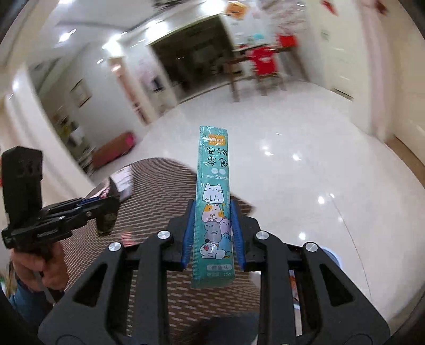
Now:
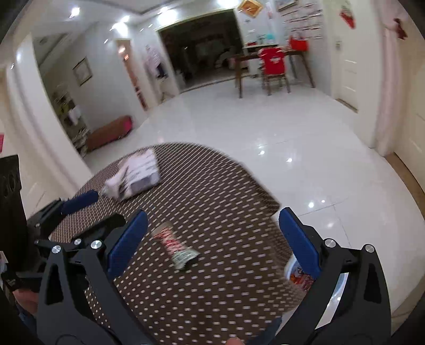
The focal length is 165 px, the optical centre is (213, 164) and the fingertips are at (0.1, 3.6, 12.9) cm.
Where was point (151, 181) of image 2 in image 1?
[125, 193]
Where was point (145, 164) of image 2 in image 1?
[123, 180]
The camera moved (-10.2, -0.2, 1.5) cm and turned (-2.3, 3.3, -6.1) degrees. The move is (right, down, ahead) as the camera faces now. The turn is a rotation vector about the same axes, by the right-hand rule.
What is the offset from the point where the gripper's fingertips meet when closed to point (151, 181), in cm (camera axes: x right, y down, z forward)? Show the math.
In image 1: (125, 193)
Lens distortion: too large to triangulate
Depth by eye ≈ 30.2 cm
Right of the camera ≈ -12.0 cm
Down from the camera ≈ 3.2 cm
From the fingertips = (right, down, depth) − fingertips = (-12.0, 3.2, 30.2) − (0.1, 3.6, 12.9) = (-12.1, -0.4, 17.3) cm
Between the fingers? no
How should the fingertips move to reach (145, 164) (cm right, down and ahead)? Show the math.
In image 1: (123, 180)
Lens distortion: too large to triangulate
Depth by eye ≈ 31.8 cm
Right of the camera ≈ -13.9 cm
Down from the camera ≈ 0.1 cm
From the fingertips = (right, down, depth) − fingertips = (-13.9, 0.1, 31.8) − (0.1, 3.6, 12.9) = (-14.0, -3.5, 18.9) cm
Between the fingers? no
